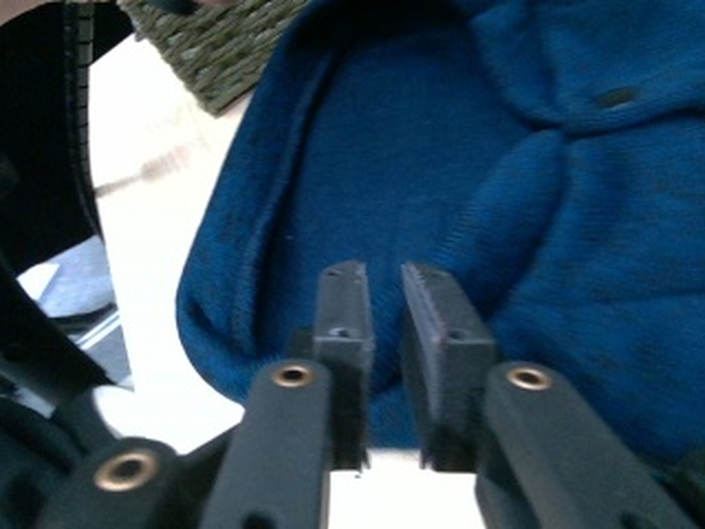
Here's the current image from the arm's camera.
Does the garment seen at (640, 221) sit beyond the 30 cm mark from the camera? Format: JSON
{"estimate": false}

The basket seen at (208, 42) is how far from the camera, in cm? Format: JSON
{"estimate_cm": 25.6}

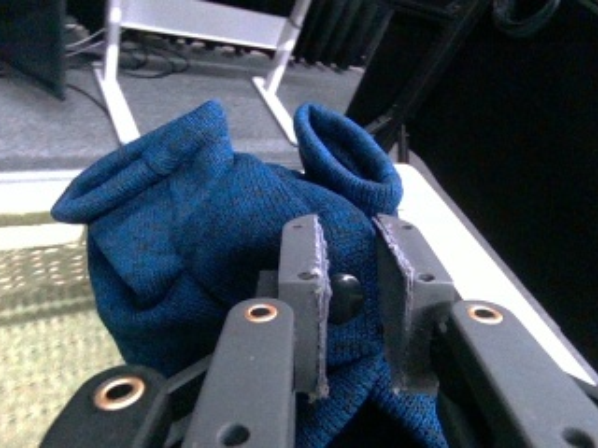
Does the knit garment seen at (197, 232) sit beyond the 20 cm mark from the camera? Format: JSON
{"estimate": false}

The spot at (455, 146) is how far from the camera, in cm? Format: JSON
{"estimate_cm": 166.5}

